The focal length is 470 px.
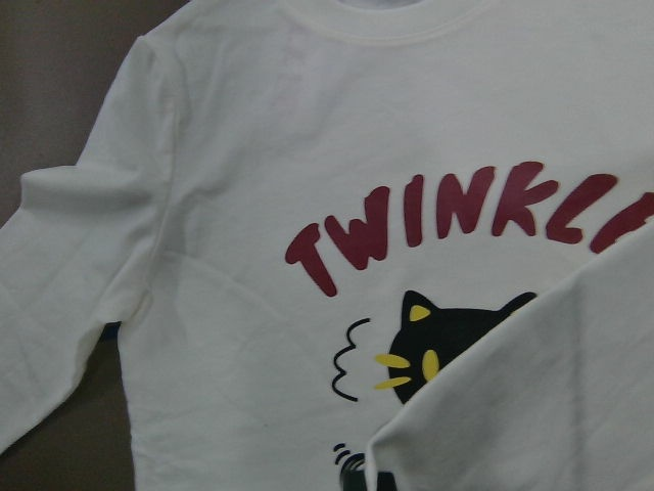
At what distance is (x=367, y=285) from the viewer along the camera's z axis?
0.301 meters

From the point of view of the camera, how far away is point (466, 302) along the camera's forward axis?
0.933 feet

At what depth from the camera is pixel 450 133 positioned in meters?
0.302

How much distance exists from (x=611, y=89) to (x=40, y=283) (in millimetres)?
417

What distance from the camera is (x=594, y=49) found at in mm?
287

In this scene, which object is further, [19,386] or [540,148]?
[19,386]

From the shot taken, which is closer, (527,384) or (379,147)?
(527,384)

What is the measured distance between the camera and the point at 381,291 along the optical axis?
0.298 metres

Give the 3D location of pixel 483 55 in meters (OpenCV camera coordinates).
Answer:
(0.100, -0.121, 0.303)

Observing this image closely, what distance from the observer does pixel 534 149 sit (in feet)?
0.944

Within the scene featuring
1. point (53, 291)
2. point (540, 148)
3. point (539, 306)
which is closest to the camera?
point (539, 306)

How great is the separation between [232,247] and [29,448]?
0.216 metres

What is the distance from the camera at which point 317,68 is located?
0.328 m

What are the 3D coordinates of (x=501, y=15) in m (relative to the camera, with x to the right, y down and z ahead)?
(0.111, -0.146, 0.303)

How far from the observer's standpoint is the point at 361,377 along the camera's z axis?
295 millimetres

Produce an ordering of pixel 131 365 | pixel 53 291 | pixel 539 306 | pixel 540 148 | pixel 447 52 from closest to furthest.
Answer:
pixel 539 306, pixel 540 148, pixel 447 52, pixel 131 365, pixel 53 291

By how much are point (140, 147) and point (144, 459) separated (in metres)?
0.223

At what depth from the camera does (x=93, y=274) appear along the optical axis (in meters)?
0.351

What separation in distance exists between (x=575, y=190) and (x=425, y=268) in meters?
0.098

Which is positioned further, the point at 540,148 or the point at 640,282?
the point at 540,148

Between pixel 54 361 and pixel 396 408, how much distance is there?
0.253 meters

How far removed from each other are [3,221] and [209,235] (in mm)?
183

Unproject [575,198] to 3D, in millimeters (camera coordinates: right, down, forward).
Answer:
(145, -26, 278)
